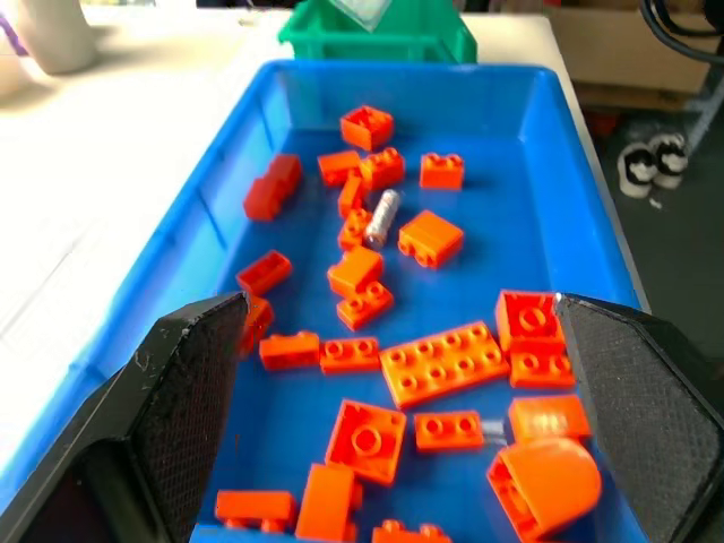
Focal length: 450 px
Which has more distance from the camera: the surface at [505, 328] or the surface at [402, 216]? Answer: The surface at [402, 216].
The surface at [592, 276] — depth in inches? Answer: 8.3 inches.
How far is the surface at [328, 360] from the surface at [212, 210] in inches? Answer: 4.5 inches.
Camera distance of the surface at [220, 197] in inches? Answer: 10.8 inches.
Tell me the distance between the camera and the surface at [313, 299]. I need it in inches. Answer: 10.4 inches.
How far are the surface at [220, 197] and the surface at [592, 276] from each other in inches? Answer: 8.3 inches.
